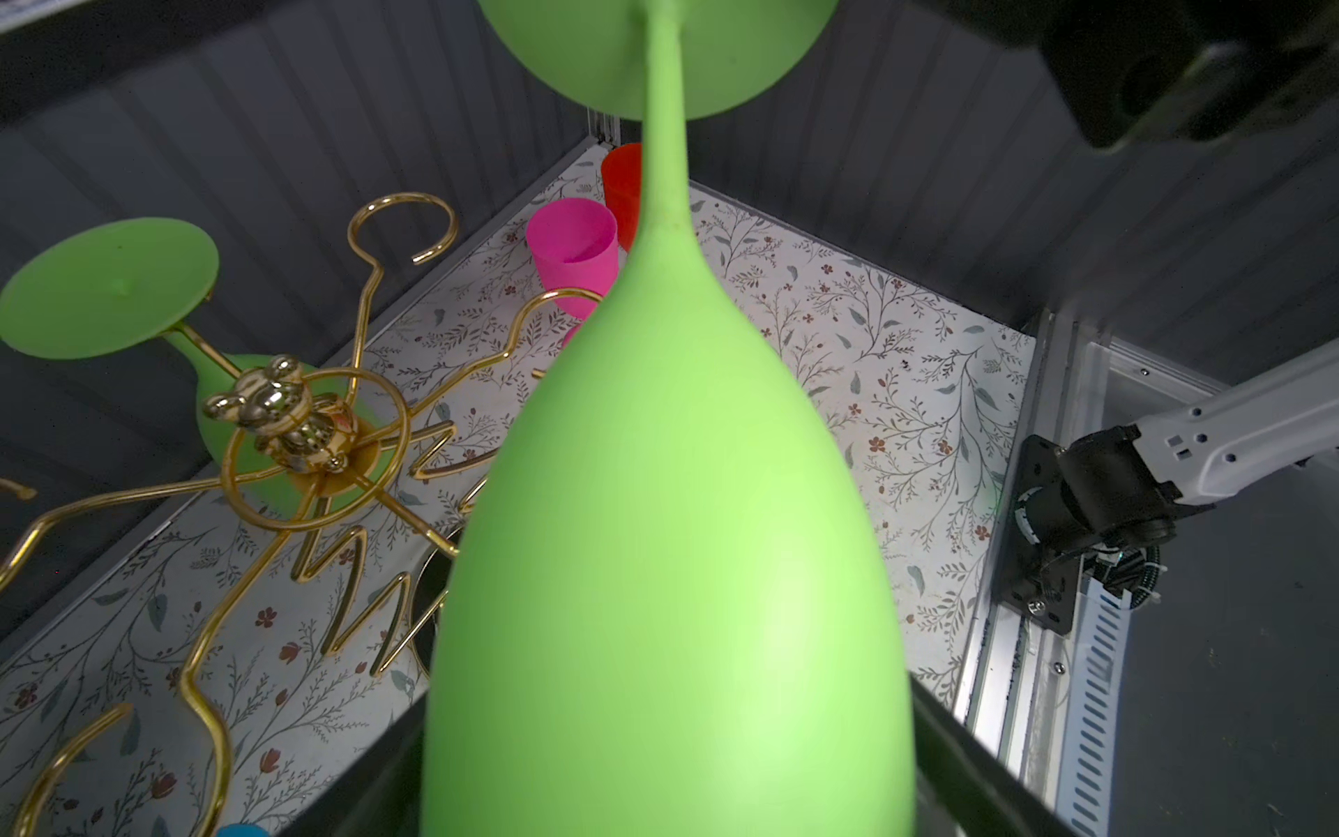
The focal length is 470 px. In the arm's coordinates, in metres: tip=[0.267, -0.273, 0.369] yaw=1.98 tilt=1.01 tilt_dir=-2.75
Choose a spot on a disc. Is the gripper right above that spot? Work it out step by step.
Disc: pixel (118, 283)
Spot straight below the gripper: (655, 717)
Offset right in the picture ≈ -0.234 m
Offset up in the picture ≈ 0.148 m
Picture right, in the arm's axes = (cos(yaw), sin(yaw)) = (cos(1.98), sin(1.98)) = (-0.398, 0.917)
Picture up, in the arm's axes = (-sin(yaw), cos(yaw)) = (-0.917, -0.398)
Move = offset right · picture right + offset up · picture up = -0.234 · (-0.398, 0.917) + 0.148 · (-0.917, -0.398) = (-0.043, -0.273) m
Goal = tip + move = (0.267, -0.273) + (-0.043, -0.273) = (0.224, -0.546) m
Length of the move = √((-0.043)² + (-0.273)²) = 0.276 m
Lined up (within 0.02 m)? 0.276 ≥ 0.02, so no
